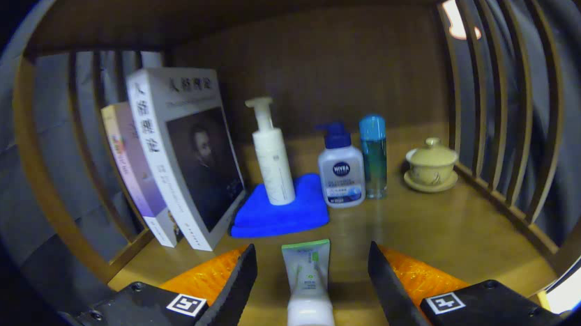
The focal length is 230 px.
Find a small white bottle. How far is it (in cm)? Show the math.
Location: (342, 180)
Opposite edges: (318, 168), (362, 161)
Size in pixels = √((362 − 318)² + (168 − 161)²) = 45 px
Physical size ≈ 5.9 cm
Distance from the camera = focal length × physical size / size in pixels = 230 × 5.9 / 45 = 30.2 cm
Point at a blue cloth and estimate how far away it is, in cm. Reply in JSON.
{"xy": [265, 220], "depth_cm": 28.6}
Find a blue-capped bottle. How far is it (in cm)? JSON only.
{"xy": [370, 122], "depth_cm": 29.2}
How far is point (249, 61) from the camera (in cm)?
36.0
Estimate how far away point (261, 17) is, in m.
0.321
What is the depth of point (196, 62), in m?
0.359
